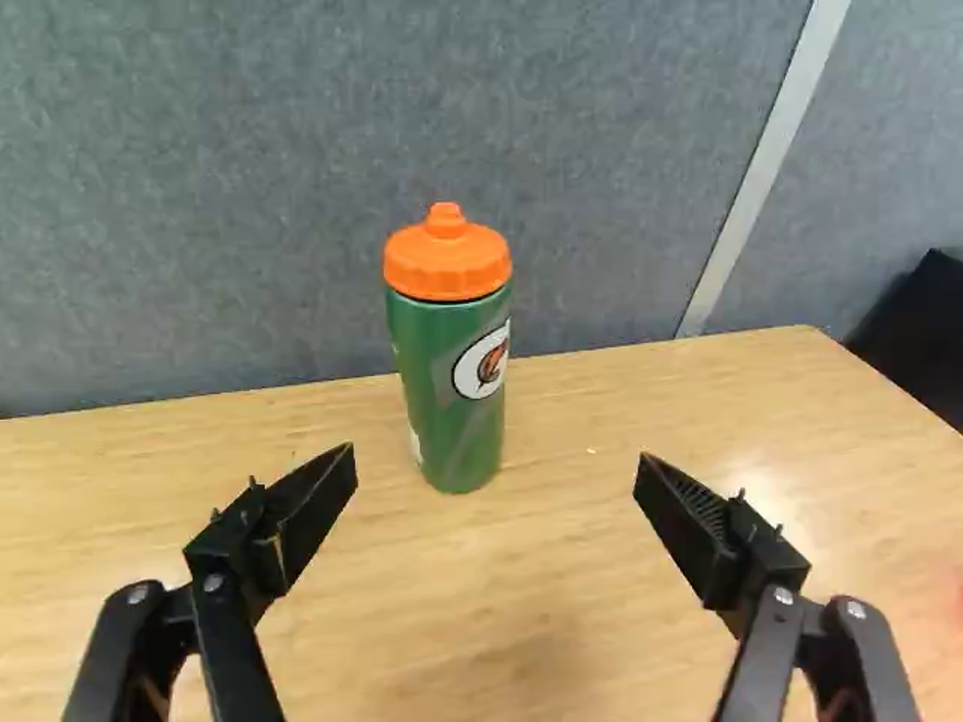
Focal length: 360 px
**Question:** Wider than 3.4 inches? I mean the green bottle. (Y/N)
**Answer:** N

